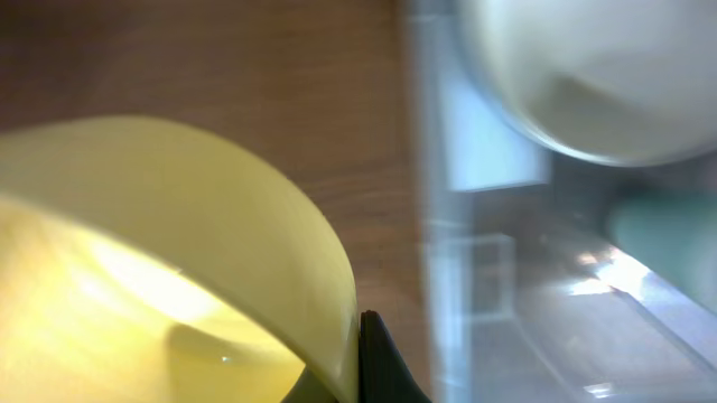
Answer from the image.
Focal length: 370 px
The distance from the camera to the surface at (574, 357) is 13 in.
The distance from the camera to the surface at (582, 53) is 10 in.
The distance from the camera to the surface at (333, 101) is 11 in.
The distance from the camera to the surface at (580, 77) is 10 in.
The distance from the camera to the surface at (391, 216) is 12 in.
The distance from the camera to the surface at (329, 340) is 3 in.
